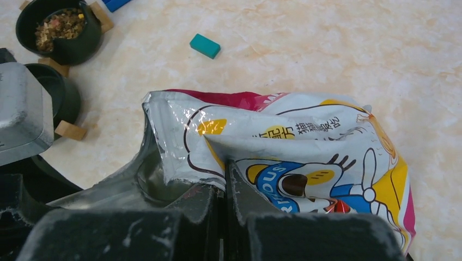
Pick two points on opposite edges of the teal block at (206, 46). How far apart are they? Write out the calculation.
True size ≈ 5.4 cm
Edge pixels: (192, 39), (218, 53)
Size in pixels = √((218 − 192)² + (53 − 39)²) = 30 px
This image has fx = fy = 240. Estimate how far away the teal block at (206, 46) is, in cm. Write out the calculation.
Depth = focal length × true size / size in pixels = 240 × 5.4 / 30 = 43.2 cm
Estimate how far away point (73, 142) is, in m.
0.390
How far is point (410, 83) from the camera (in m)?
0.383
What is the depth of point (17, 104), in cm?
9.8
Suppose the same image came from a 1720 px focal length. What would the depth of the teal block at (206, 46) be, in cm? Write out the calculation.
Depth = focal length × true size / size in pixels = 1720 × 5.4 / 30 = 309.6 cm
